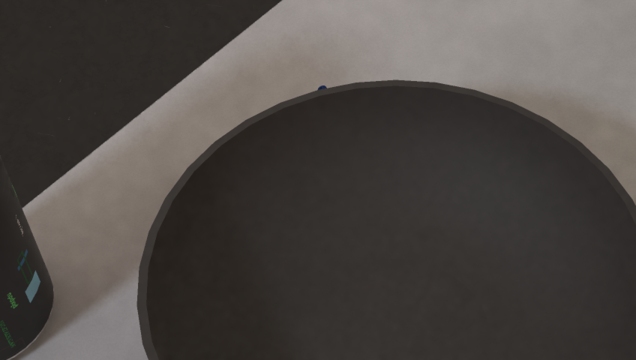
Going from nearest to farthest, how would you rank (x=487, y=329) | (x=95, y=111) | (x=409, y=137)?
(x=487, y=329)
(x=409, y=137)
(x=95, y=111)

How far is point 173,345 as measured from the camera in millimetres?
370

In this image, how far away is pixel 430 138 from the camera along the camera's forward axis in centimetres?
42.5

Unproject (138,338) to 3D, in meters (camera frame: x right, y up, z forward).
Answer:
(-0.065, -0.057, 0.408)

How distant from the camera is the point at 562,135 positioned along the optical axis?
0.397m

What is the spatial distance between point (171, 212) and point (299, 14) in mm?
155

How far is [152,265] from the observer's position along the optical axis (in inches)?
14.71

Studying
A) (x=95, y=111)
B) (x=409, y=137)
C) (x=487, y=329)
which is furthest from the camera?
(x=95, y=111)

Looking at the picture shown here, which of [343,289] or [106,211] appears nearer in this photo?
[343,289]

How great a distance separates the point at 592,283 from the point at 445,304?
52 mm

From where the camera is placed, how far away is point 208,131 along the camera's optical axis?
0.468 metres

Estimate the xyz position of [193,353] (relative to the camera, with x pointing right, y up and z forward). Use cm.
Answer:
(-4.1, -5.8, 37.7)

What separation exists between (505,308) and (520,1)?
165 mm

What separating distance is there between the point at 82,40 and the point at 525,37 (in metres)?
1.147

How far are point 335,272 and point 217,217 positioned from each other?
48 millimetres

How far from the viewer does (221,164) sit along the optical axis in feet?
1.329

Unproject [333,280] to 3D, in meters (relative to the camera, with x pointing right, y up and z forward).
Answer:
(0.006, -0.037, 0.415)

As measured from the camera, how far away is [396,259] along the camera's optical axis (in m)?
0.419

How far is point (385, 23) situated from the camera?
503 millimetres

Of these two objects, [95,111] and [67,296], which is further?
[95,111]

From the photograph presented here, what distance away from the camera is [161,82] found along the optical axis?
1499mm

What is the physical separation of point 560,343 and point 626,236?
4.3 cm

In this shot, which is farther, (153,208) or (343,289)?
(153,208)
